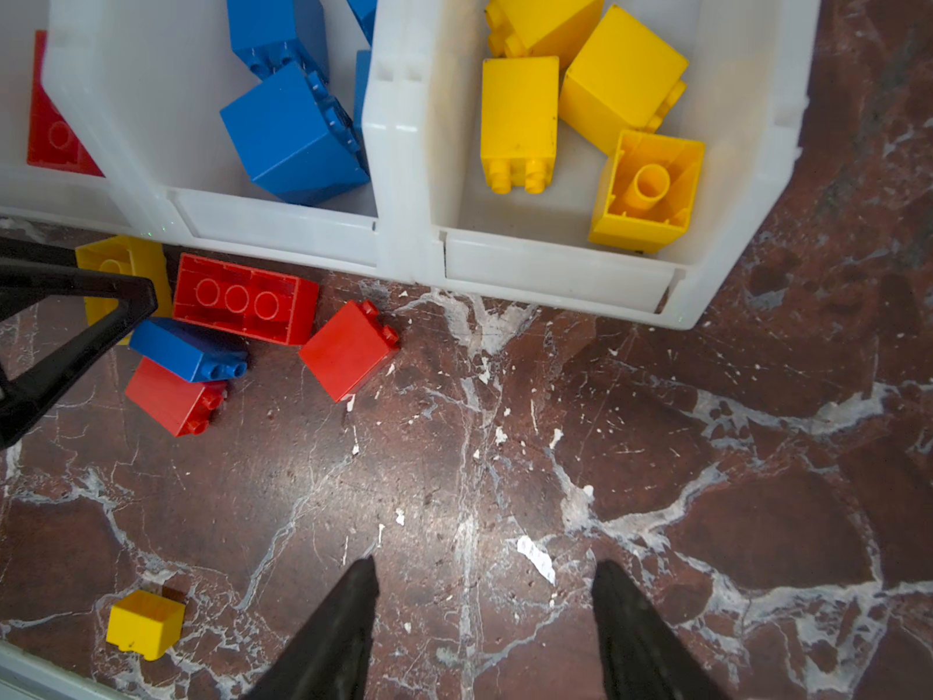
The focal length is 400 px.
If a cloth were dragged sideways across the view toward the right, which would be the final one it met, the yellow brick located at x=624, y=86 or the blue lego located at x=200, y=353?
The yellow brick.
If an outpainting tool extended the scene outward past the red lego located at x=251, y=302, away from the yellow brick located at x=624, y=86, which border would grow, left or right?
Left.
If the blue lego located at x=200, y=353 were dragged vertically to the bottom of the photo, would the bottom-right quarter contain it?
No.
